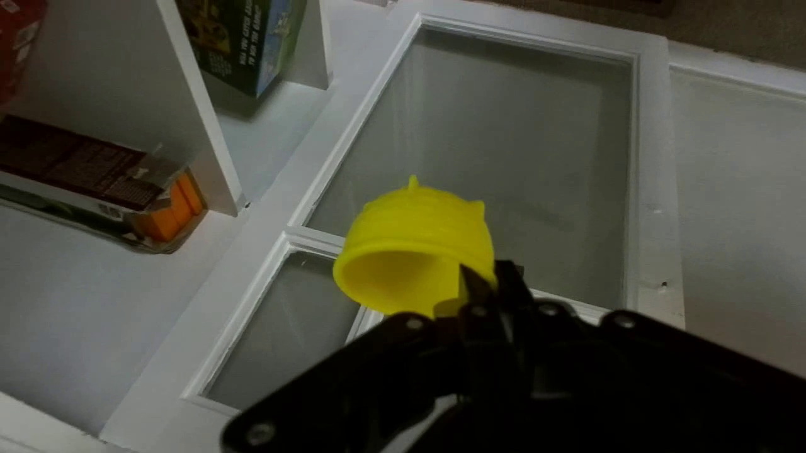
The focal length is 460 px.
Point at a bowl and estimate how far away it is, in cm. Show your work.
Pixel: (418, 221)
Endpoints: (350, 226), (496, 282)
Apparent size = sqrt((496 - 350)^2 + (282 - 226)^2) = 156 px
Actual size: about 5.2 cm
Depth = focal length * actual size / apparent size = 460 * 5.2 / 156 = 15.3 cm
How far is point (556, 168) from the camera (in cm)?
69.2
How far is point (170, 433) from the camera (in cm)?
39.8
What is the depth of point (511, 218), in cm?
63.3
